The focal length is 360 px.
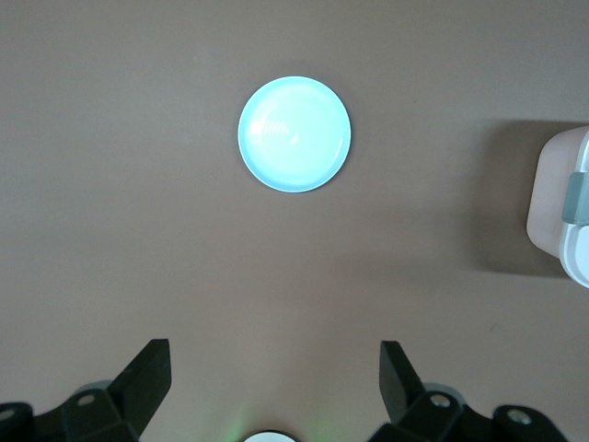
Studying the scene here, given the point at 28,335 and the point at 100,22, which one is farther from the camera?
the point at 28,335

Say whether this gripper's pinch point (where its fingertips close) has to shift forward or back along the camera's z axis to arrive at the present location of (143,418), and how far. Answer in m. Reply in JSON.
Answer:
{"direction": "back", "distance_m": 0.041}

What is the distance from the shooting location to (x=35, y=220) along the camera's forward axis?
0.664 meters

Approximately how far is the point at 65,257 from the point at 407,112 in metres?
0.674

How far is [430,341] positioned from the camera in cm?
65.2

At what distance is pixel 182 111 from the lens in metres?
0.608

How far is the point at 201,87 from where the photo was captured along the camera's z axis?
0.599 m

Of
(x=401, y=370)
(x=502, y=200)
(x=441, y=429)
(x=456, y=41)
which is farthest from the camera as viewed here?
(x=502, y=200)

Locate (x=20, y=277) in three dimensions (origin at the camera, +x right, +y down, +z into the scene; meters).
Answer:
(-0.538, 0.102, 0.687)

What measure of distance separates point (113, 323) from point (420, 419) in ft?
2.382

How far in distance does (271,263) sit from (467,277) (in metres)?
0.348

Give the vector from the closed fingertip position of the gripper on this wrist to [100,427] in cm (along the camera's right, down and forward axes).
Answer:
(-3.8, -1.2, -7.7)

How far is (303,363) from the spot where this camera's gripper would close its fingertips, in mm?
552

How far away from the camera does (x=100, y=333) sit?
0.697 m

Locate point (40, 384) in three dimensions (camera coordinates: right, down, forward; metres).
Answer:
(-0.529, 0.328, 0.728)

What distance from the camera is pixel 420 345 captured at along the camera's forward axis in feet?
2.149

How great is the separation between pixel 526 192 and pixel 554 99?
151 mm

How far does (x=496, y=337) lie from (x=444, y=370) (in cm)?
11.1

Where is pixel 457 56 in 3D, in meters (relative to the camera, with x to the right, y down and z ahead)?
(0.255, -0.268, 0.562)

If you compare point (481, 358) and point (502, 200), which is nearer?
point (502, 200)

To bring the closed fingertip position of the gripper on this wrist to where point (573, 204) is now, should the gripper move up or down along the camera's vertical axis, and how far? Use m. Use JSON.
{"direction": "up", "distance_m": 0.087}

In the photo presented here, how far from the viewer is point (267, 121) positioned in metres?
0.595

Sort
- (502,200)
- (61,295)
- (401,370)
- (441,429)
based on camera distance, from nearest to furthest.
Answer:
(441,429) < (401,370) < (502,200) < (61,295)

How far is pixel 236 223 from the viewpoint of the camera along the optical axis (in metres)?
0.637

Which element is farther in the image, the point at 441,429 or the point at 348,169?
the point at 348,169

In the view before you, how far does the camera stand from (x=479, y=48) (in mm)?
558

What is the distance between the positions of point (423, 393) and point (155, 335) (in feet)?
2.218
